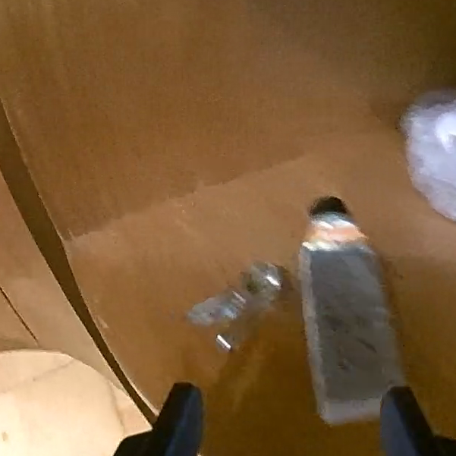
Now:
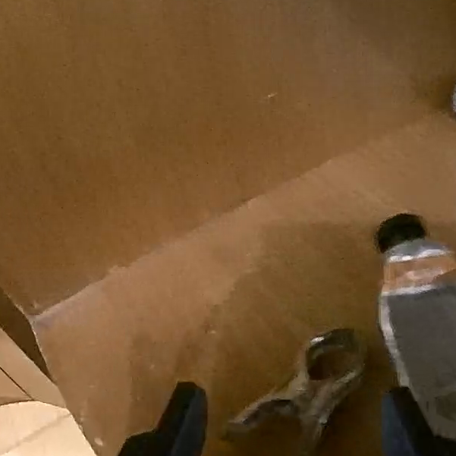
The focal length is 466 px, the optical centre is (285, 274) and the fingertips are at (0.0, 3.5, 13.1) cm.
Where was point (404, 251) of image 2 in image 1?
[324, 219]
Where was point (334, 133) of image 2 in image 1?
[302, 136]
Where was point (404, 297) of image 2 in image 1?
[319, 251]
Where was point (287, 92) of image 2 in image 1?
[266, 105]
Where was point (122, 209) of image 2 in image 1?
[141, 171]
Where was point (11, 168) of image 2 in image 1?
[71, 135]
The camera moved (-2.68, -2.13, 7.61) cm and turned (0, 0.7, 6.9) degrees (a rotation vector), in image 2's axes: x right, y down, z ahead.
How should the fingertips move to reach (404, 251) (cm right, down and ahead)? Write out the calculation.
In image 1: (324, 219)
Lens distortion: small
Corrected for the turn = (324, 219) rotated by (0, -0.7, -6.9) degrees = (311, 215)
Disparity in x = 311 - 404 = -93 px
Pixels from centre = 311 - 285 = 26 px
Depth = (focal length * move right - pixels from centre * move ahead) / disparity = (466 * (-2.68) - 26 * 7.61) / (-93) = (-1248.88 - 197.86) / (-93) = -1446.74 / (-93) = 15.6 cm
Right of the camera = (x - centre x) * depth / focal length = (404 - 285) * 15.6 / 466 = 4.0 cm
Down from the camera = (y - centre y) * depth / focal length = (251 - 274) * 15.6 / 466 = -0.8 cm
From the fingertips = (right, down, depth) - fingertips = (4.0, -0.8, 15.6) - (0.0, 3.5, 13.1) = (4.0, -4.3, 2.5) cm
Would the fingertips close on that exact spot? no
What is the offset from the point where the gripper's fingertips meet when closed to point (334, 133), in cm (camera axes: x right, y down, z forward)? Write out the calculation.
In image 1: (302, 136)
Lens distortion: small
Corrected for the turn = (302, 136) rotated by (0, -0.7, -6.9) degrees = (280, 135)
Disparity in x = 280 - 334 = -54 px
Pixels from centre = 280 - 285 = -5 px
Depth = (focal length * move right - pixels from centre * move ahead) / disparity = (466 * (-2.68) - (-5) * 7.61) / (-54) = (-1248.88 - (-38.05)) / (-54) = -1210.83 / (-54) = 22.4 cm
Right of the camera: about 2.5 cm
Down from the camera: about -7.0 cm
From the fingertips = (right, down, depth) - fingertips = (2.5, -7.0, 22.4) - (0.0, 3.5, 13.1) = (2.5, -10.5, 9.3) cm
Would the fingertips close on that exact spot? no
